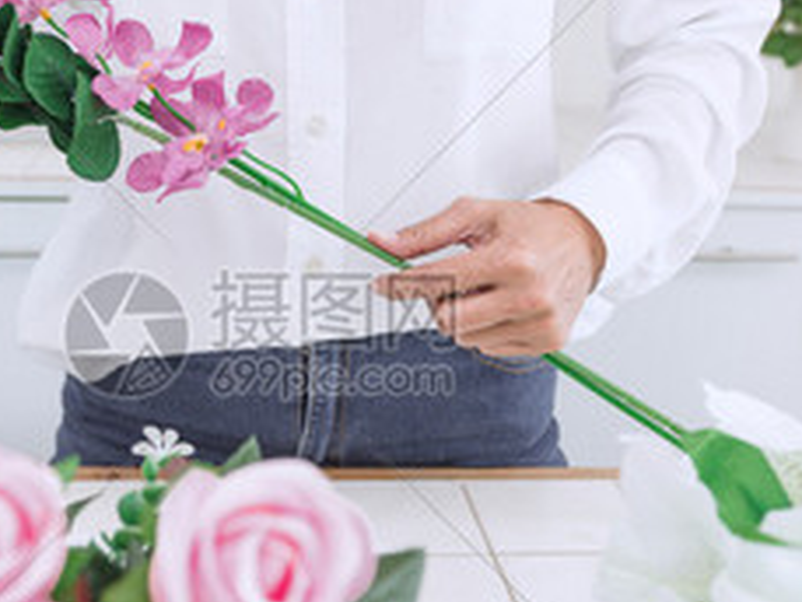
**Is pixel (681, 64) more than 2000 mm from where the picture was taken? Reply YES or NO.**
NO

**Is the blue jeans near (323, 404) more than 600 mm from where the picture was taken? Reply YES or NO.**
YES

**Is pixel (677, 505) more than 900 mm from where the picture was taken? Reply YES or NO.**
NO

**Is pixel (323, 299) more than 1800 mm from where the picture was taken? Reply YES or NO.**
NO

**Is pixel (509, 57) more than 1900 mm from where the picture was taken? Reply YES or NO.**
NO

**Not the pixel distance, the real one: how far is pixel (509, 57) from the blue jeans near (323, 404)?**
~25.1 cm

